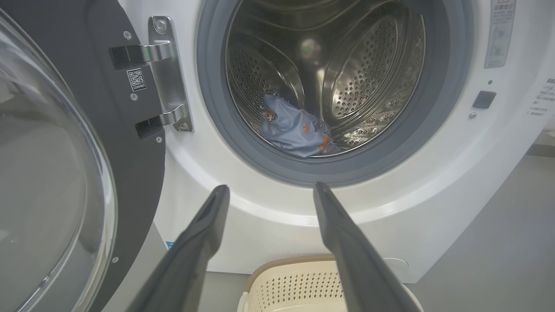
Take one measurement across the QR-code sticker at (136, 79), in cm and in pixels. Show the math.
Physical size ≈ 1.9 cm
Edge pixels: (133, 69), (139, 90)
Size in pixels = sqrt((139 - 133)^2 + (90 - 69)^2) = 22 px
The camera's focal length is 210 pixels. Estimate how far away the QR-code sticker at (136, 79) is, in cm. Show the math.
Depth = focal length * physical size / size in pixels = 210 * 1.9 / 22 = 18.1 cm
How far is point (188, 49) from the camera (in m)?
0.24
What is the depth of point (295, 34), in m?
0.51
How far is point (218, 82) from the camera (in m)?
0.25
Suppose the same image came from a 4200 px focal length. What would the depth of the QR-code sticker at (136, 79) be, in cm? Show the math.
Depth = focal length * physical size / size in pixels = 4200 * 1.9 / 22 = 362.7 cm
